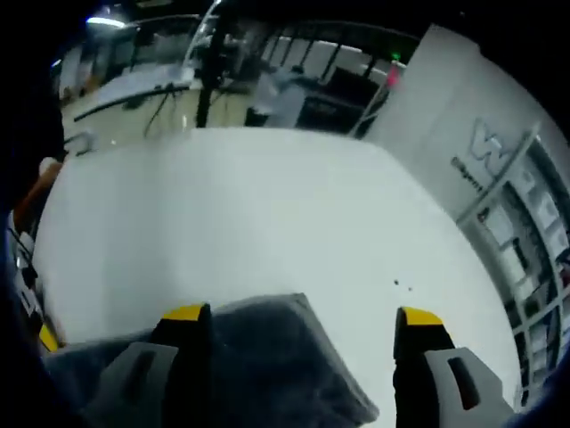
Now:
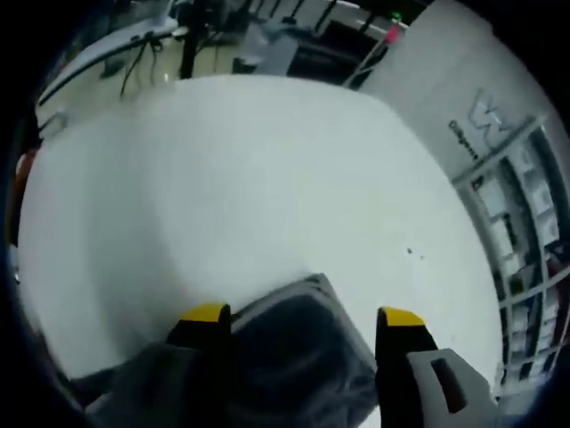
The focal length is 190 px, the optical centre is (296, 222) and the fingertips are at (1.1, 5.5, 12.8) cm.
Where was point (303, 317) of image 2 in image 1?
[280, 323]
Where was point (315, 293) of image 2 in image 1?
[293, 303]
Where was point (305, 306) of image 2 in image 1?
[282, 311]
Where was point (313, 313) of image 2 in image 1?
[289, 319]
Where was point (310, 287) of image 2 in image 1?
[289, 298]
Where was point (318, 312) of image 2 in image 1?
[293, 319]
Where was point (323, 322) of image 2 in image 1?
[297, 329]
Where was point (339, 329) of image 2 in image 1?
[312, 338]
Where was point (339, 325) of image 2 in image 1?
[312, 334]
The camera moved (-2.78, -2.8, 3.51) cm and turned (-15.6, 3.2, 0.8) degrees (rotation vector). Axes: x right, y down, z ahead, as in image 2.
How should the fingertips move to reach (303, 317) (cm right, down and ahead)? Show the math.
Match in image 1: (280, 323)
Lens distortion: small
Corrected for the turn = (280, 323) rotated by (15.6, -3.2, -0.8) degrees = (272, 264)
Shift in y = 264 - 317 = -53 px
Pixels from centre = 264 - 222 = 42 px
Depth = (focal length * move down - pixels from centre * move ahead) / shift = (190 * (-2.8) - 42 * 3.51) / (-53) = (-532 - 147.42) / (-53) = -679.42 / (-53) = 12.8 cm
Right of the camera ≈ 0.5 cm
Down from the camera ≈ 7.1 cm
From the fingertips = (right, down, depth) - fingertips = (0.5, 7.1, 12.8) - (1.1, 5.5, 12.8) = (-0.6, 1.6, 0.0) cm
Between the fingers? maybe
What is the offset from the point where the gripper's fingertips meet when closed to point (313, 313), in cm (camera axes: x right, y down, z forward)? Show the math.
Match in image 1: (289, 319)
Lens distortion: small
Corrected for the turn = (289, 319) rotated by (15.6, -3.2, -0.8) degrees = (280, 261)
Shift in y = 261 - 313 = -52 px
Pixels from centre = 261 - 222 = 39 px
Depth = (focal length * move down - pixels from centre * move ahead) / shift = (190 * (-2.8) - 39 * 3.51) / (-52) = (-532 - 136.89) / (-52) = -668.89 / (-52) = 12.9 cm
Right of the camera ≈ 1.3 cm
Down from the camera ≈ 6.8 cm
From the fingertips = (right, down, depth) - fingertips = (1.3, 6.8, 12.9) - (1.1, 5.5, 12.8) = (0.2, 1.3, 0.1) cm
Between the fingers? maybe
